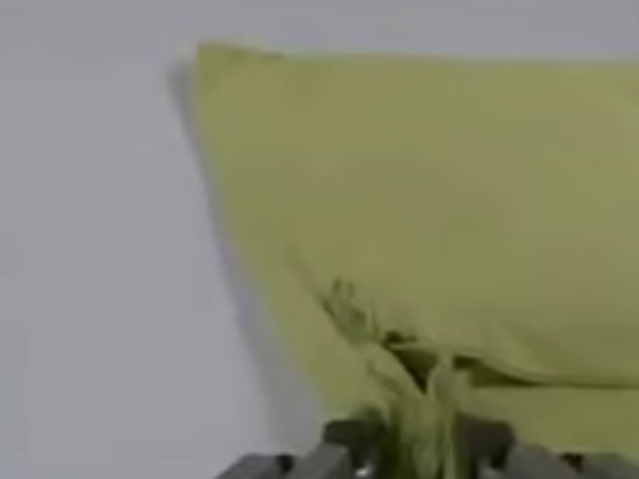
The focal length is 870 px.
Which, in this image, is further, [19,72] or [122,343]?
[19,72]

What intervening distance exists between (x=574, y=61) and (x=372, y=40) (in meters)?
0.113

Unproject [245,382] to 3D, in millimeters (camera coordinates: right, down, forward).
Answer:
(-22, 44, 270)

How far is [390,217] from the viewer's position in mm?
337

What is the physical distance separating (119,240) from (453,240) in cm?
12.4

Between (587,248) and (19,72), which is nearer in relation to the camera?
(587,248)

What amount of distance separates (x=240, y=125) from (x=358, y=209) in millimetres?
73

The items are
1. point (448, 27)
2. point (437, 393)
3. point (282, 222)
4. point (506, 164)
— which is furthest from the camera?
point (448, 27)

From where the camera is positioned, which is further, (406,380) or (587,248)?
(587,248)

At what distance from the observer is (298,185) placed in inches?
13.59

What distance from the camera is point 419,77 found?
1.406 feet

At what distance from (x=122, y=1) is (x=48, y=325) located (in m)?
0.246

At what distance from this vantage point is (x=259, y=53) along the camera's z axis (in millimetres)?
419

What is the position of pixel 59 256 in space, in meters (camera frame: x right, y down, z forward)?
(-0.090, 0.006, 0.306)

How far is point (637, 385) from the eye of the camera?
0.280m

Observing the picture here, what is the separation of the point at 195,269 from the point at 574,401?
13.6 centimetres

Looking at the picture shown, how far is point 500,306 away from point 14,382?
0.160 meters

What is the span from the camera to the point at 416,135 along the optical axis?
384 mm

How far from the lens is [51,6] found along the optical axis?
455mm

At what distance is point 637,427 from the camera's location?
0.269m

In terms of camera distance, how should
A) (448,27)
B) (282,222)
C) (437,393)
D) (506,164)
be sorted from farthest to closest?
1. (448,27)
2. (506,164)
3. (282,222)
4. (437,393)

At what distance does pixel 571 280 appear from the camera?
0.318 meters

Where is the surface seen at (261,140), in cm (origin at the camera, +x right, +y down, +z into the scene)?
(-2.4, -4.2, 36.8)
